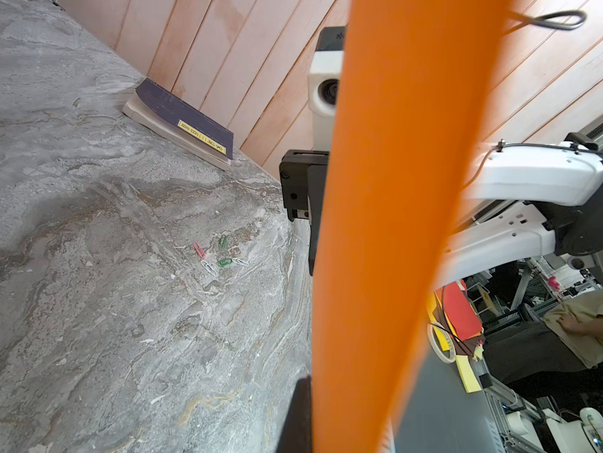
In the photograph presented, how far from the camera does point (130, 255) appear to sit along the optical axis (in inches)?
13.57

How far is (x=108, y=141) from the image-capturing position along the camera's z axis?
0.42 metres

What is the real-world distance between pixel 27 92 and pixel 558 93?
0.90m

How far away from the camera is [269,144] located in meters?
0.69

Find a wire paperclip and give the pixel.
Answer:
(560,19)

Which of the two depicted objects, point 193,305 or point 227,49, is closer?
point 193,305

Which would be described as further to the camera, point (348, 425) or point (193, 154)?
point (193, 154)

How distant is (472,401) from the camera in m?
0.64

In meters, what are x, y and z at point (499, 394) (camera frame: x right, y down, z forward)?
(0.499, 0.394, 0.712)

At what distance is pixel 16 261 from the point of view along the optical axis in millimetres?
276

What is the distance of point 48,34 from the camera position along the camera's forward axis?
465 mm

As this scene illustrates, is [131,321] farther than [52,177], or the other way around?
[52,177]

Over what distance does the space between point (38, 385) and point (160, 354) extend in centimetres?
9.2

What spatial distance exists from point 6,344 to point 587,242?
62.8cm

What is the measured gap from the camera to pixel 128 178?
404 millimetres

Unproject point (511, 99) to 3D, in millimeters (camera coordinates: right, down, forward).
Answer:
(440, -247, 583)

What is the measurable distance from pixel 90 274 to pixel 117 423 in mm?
136

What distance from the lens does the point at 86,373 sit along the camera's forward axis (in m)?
0.26
